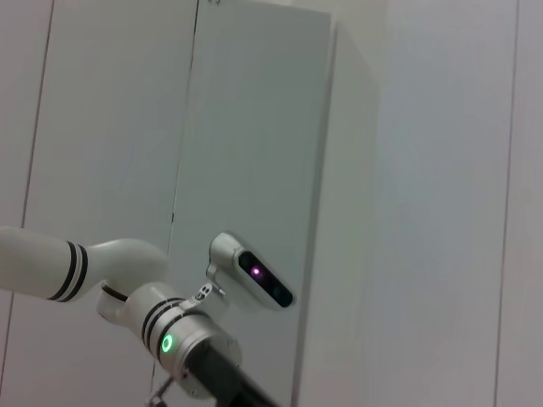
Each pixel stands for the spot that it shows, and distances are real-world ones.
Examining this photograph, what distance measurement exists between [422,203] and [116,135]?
71.1 centimetres

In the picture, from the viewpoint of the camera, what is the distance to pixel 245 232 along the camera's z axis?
1319mm

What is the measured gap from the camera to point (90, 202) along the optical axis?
1264 millimetres

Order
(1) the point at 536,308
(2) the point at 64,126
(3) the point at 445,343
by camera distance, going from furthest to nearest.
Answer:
1. (2) the point at 64,126
2. (3) the point at 445,343
3. (1) the point at 536,308

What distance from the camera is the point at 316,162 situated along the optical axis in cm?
133.5

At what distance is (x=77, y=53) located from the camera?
1249 millimetres

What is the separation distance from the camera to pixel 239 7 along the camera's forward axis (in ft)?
4.266

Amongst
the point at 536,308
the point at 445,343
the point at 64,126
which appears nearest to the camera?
the point at 536,308

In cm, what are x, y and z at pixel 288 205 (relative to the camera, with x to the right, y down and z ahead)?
(4.1, 0.4, 133.3)

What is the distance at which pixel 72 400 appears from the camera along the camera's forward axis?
1.265m

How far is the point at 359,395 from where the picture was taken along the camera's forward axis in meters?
1.027

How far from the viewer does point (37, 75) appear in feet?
4.065

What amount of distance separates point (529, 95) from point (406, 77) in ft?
1.010

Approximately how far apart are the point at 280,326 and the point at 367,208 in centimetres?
41.5

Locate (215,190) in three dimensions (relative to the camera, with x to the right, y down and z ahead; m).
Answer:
(-0.129, -0.030, 1.305)

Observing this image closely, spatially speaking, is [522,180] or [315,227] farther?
[315,227]

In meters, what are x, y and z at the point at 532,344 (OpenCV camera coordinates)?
(0.292, 0.159, 0.642)

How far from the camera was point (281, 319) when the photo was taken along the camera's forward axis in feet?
4.379

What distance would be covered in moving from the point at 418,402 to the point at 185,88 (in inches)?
32.30

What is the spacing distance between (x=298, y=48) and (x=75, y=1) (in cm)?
50.1

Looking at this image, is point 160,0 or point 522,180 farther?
point 160,0

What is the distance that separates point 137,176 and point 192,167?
4.90 inches

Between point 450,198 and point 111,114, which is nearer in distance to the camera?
point 450,198
